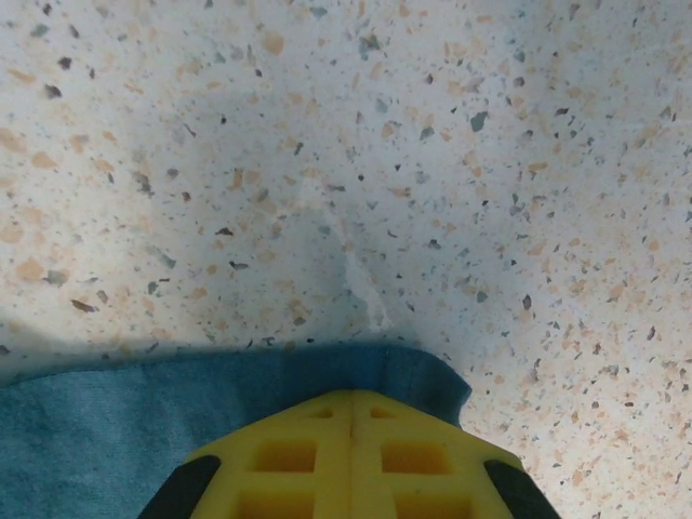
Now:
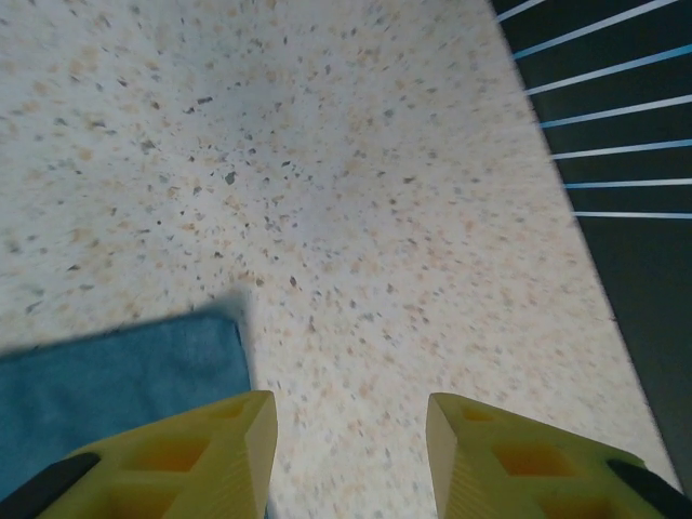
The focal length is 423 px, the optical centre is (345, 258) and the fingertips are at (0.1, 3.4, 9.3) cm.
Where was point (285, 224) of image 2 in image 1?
[538, 211]
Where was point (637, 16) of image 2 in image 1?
out of view
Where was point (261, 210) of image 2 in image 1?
[510, 182]
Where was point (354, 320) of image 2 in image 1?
[592, 373]
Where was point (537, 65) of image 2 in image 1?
out of view
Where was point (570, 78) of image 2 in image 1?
out of view
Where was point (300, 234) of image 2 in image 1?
[554, 229]
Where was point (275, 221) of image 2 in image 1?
[525, 203]
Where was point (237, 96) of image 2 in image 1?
out of view
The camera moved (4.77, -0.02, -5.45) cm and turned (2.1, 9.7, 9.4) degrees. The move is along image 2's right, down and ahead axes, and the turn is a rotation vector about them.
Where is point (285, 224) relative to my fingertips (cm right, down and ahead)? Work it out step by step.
Match in image 1: (538, 211)
Lens distortion: small
Without the rotation = (538, 211) rotated by (-2.1, -9.7, -9.4) degrees = (448, 206)
Parallax in x = 448 − 285 = 163 px
Pixels from centre = 448 − 345 = 103 px
Depth = (focal length × move right − pixels from centre × move ahead) / parallax = (423 × 4.77 − 103 × (-5.45)) / 163 = (2017.71 − (-561.35)) / 163 = 2579.06 / 163 = 15.8 cm
Right of the camera = (x − centre x) × depth / focal length = (285 − 345) × 15.8 / 423 = -2.2 cm
Down from the camera = (y − centre y) × depth / focal length = (224 − 258) × 15.8 / 423 = -1.3 cm
Offset = (right, down, depth) − fingertips = (-2.2, -1.3, 15.8) − (0.1, 3.4, 9.3) = (-2.3, -4.7, 6.5) cm
Would the fingertips close on that exact spot? no
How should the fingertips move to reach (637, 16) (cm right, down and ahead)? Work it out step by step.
Match in image 1: out of view, so can't triangulate
Depth by eye ≈ 15.1 cm
Right of the camera ≈ 10.6 cm
Down from the camera ≈ -8.8 cm
Offset = (right, down, depth) − fingertips = (10.6, -8.8, 15.1) − (0.1, 3.4, 9.3) = (10.5, -12.2, 5.8) cm
Would the fingertips close on that exact spot? no
